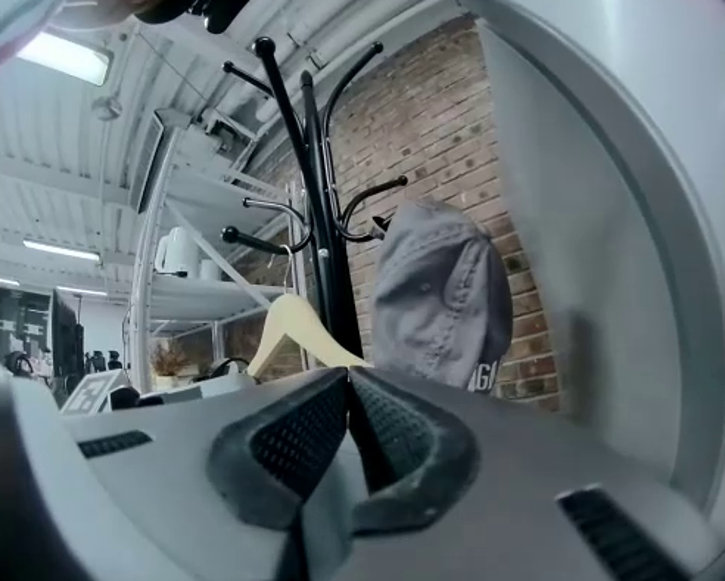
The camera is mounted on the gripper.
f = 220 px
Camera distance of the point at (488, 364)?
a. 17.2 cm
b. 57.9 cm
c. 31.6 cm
a.
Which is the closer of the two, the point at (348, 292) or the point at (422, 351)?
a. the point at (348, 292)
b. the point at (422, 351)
b.
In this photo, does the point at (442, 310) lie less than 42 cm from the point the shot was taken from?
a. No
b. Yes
b.
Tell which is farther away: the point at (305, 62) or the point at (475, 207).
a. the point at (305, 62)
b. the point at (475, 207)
a.
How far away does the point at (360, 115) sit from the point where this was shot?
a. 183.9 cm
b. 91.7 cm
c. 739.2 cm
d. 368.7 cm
b.
